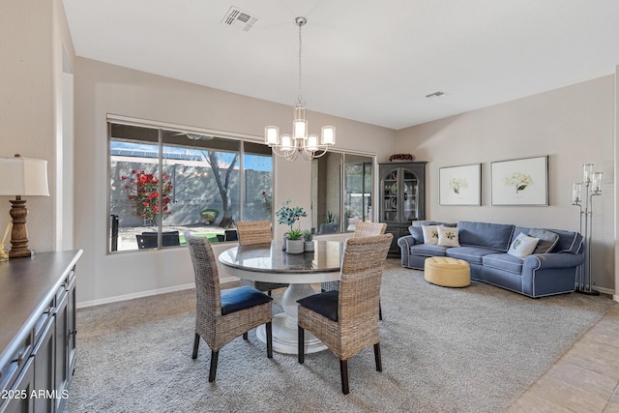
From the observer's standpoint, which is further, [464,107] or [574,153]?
[464,107]

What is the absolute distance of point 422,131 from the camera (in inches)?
247

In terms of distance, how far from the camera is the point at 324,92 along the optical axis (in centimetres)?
446

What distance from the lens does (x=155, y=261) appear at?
385 cm

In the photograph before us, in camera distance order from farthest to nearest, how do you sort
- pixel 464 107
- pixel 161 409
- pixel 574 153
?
pixel 464 107
pixel 574 153
pixel 161 409

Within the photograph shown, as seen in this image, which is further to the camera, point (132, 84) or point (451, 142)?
point (451, 142)

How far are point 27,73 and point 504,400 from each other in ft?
13.0

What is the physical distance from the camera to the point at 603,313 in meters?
3.18

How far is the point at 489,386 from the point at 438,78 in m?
3.69

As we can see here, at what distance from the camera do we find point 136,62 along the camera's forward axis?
3.49 meters

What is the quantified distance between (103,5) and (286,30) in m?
1.63

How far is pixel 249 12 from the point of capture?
2.56m

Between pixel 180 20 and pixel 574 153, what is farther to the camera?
pixel 574 153

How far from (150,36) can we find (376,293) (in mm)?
3357

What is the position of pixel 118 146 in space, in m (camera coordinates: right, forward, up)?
(-2.51, 3.69, 0.79)

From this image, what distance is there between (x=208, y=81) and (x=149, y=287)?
299cm

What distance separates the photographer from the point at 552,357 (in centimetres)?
230

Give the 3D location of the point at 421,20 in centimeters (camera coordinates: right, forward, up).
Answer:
(106, 267, 177)

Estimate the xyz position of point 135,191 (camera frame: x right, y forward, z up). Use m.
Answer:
(-2.36, 3.82, 0.20)

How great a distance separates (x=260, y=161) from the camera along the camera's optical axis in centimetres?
487

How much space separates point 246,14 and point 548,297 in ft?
16.1

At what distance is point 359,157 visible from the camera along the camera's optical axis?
632 centimetres

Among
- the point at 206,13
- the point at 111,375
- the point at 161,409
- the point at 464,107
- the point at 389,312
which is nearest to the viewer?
the point at 161,409
